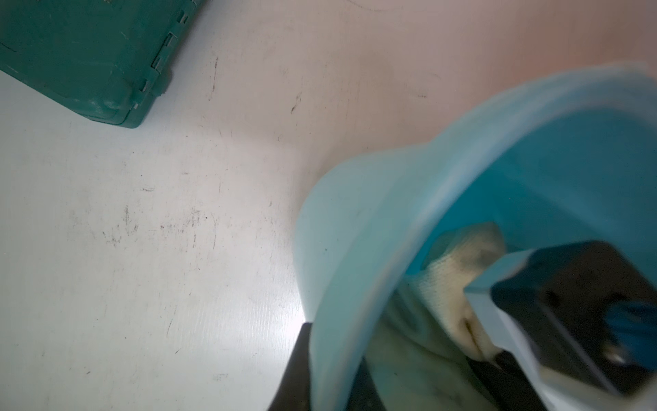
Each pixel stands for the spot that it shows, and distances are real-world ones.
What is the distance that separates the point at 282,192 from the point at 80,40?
0.690 feet

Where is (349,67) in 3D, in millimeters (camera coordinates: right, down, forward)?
(27, -154, 275)

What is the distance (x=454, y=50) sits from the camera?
0.290 meters

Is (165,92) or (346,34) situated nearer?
(165,92)

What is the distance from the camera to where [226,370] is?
266 millimetres

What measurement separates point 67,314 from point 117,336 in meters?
0.055

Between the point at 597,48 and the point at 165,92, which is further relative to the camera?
the point at 597,48

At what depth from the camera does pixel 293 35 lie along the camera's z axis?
267 mm

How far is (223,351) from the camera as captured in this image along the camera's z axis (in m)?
0.265

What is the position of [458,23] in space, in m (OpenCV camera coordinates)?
(0.167, -0.215, 0.290)

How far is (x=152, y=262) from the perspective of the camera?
254mm

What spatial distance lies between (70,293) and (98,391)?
106mm

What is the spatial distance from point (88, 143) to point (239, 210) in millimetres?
170

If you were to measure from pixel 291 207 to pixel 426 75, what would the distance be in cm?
22.7

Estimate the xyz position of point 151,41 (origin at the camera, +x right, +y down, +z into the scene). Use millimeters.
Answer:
(-163, -142, 212)

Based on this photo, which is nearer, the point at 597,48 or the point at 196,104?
the point at 196,104

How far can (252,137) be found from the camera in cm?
26.4

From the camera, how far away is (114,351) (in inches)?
9.89

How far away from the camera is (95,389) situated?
25.0 cm

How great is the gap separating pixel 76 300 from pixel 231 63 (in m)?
0.296

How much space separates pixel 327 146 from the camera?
27.4cm
